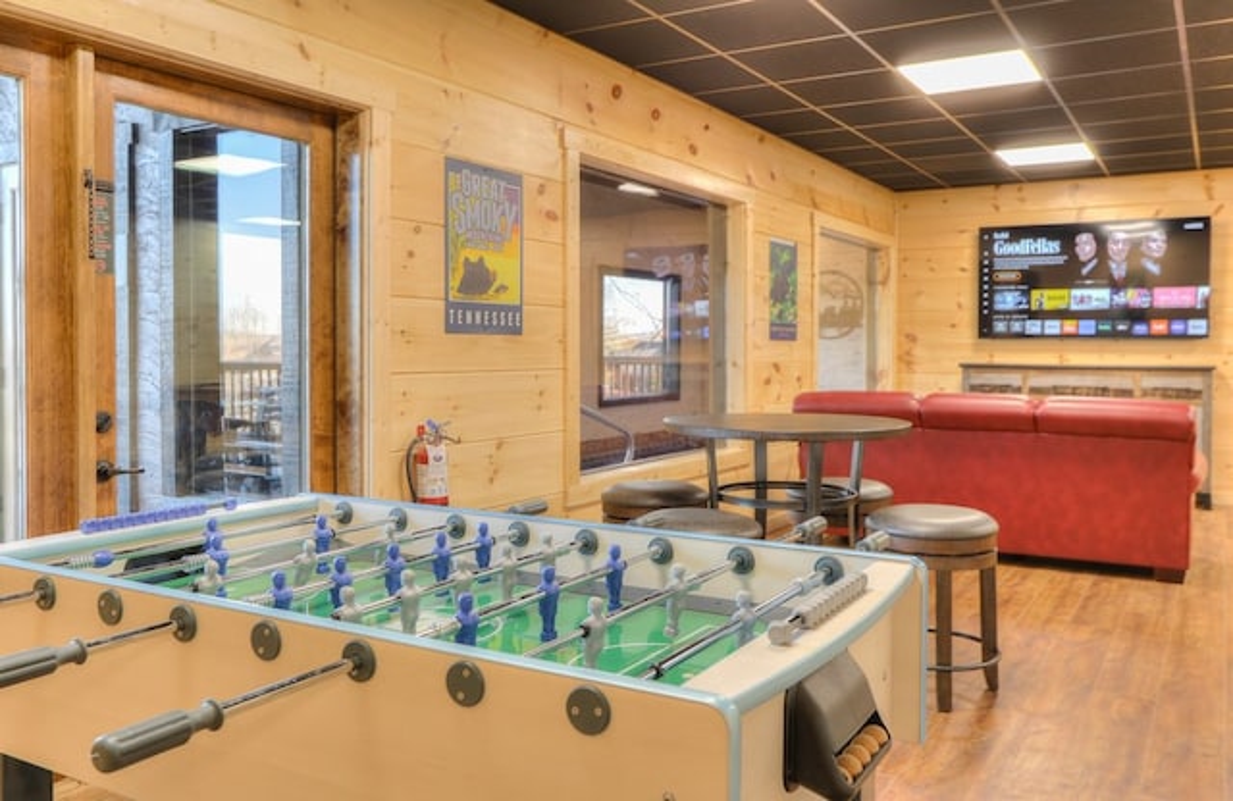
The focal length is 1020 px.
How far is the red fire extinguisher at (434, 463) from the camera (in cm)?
358.2
